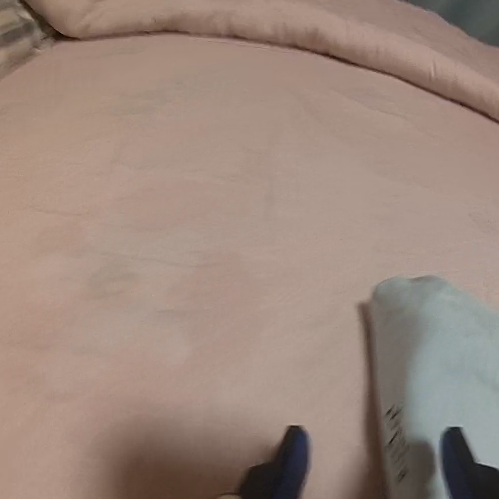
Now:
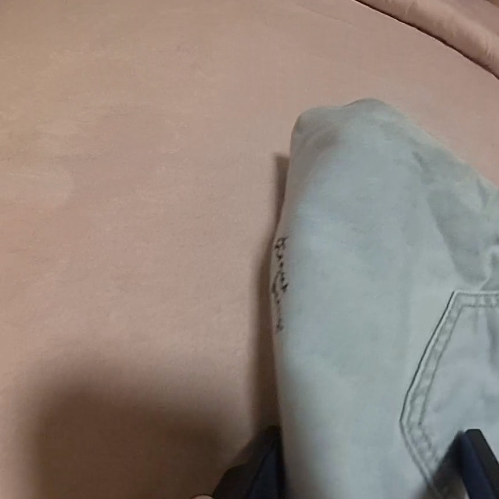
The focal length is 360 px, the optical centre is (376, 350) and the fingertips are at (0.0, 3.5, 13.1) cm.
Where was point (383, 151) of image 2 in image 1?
[455, 327]
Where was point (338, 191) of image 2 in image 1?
[430, 369]
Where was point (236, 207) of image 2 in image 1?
[336, 364]
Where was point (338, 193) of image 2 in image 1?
[430, 370]
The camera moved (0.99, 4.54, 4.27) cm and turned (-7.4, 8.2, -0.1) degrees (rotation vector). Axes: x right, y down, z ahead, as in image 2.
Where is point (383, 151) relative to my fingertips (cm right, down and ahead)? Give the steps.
In image 1: (455, 327)
Lens distortion: too large to triangulate
Depth ≈ 12.7 cm
Right of the camera ≈ 0.3 cm
Down from the camera ≈ -7.9 cm
From the fingertips = (right, down, depth) - fingertips = (0.3, -7.9, 12.7) - (0.0, 3.5, 13.1) = (0.3, -11.4, -0.4) cm
Between the fingers? no
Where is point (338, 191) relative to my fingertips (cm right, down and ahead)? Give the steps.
In image 1: (430, 369)
Lens distortion: too large to triangulate
Depth ≈ 11.4 cm
Right of the camera ≈ -1.3 cm
Down from the camera ≈ -5.4 cm
From the fingertips = (right, down, depth) - fingertips = (-1.3, -5.4, 11.4) - (0.0, 3.5, 13.1) = (-1.3, -8.9, -1.7) cm
Between the fingers? no
